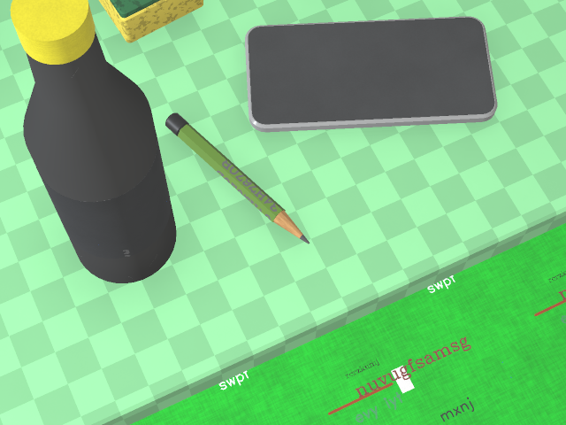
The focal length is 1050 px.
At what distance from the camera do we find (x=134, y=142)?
18.88 inches

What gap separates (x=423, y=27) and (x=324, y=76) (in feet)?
0.239

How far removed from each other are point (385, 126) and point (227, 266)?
132mm

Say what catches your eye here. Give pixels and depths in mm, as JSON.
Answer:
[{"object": "phone", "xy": [369, 73], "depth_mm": 654}]

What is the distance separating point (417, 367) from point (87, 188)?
1.030m

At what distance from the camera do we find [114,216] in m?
0.519

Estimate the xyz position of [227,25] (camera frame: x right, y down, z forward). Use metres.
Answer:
(-0.036, -0.120, 0.677)

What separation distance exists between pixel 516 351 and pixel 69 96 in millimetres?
1131

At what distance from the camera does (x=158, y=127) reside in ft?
2.122

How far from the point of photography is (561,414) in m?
1.428

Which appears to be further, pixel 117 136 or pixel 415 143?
pixel 415 143

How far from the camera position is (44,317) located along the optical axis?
0.597 m

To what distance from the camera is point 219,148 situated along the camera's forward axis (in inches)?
25.25

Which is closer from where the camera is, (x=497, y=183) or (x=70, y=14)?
(x=70, y=14)

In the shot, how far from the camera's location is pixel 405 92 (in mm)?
649

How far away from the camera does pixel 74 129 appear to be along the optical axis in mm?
456

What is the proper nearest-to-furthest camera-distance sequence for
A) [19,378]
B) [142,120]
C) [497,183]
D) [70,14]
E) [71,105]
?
[70,14] < [71,105] < [142,120] < [19,378] < [497,183]

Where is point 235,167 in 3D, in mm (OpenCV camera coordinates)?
(-28, -27, 626)
